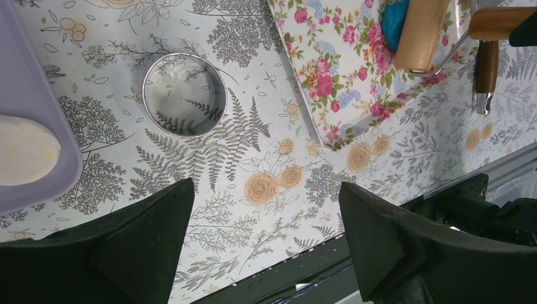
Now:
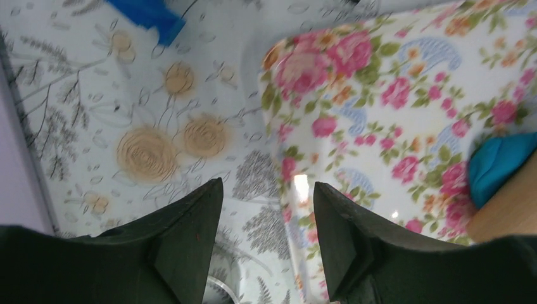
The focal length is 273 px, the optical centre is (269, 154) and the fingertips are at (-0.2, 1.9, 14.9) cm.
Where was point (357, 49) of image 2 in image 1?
out of view
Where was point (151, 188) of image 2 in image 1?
[123, 9]
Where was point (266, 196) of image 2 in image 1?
[219, 8]
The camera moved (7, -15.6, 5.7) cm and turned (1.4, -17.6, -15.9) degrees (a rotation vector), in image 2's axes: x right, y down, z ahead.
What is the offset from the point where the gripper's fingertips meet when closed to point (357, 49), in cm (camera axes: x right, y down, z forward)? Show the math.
In image 1: out of view, so can't triangulate
Estimated depth ~ 16.7 cm
Right of the camera = (x - centre x) * depth / focal length = (357 - 269) * 16.7 / 273 = 5.4 cm
Down from the camera = (y - centre y) * depth / focal length = (49 - 154) * 16.7 / 273 = -6.4 cm
From the fingertips = (right, down, depth) - fingertips = (5.4, -6.4, 16.7) - (-0.2, 1.9, 14.9) = (5.6, -8.3, 1.8) cm
If I closed now, would that point be between the fingertips? no
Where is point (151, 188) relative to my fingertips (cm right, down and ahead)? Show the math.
In image 1: (123, 9)
Lens distortion: small
With the camera's turn undone = (123, 9) rotated by (-1.4, 17.6, 15.9) degrees = (257, 9)
Shift in y = 9 - 188 = -179 px
Pixels from centre = 9 - 154 = -145 px
Depth = (focal length * move down - pixels from centre * move ahead) / shift = (273 * (-15.6) - (-145) * 5.7) / (-179) = (-4258.8 - (-826.5)) / (-179) = -3432.3 / (-179) = 19.2 cm
Right of the camera = (x - centre x) * depth / focal length = (151 - 269) * 19.2 / 273 = -8.3 cm
Down from the camera = (y - centre y) * depth / focal length = (188 - 154) * 19.2 / 273 = 2.4 cm
From the fingertips = (right, down, depth) - fingertips = (-8.3, 2.4, 19.2) - (-0.2, 1.9, 14.9) = (-8.1, 0.5, 4.3) cm
If I closed now, would that point be between the fingertips? no
